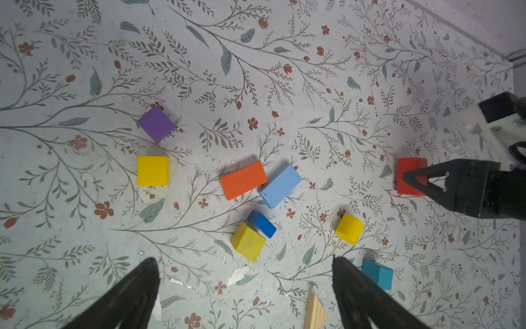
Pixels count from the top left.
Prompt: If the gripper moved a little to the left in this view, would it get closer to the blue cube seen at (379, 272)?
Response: No.

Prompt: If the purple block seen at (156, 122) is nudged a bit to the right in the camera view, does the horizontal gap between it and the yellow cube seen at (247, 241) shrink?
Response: Yes.

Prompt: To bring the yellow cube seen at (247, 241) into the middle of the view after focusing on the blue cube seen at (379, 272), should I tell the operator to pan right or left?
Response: Left.

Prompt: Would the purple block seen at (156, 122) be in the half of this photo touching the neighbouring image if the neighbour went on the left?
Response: Yes.

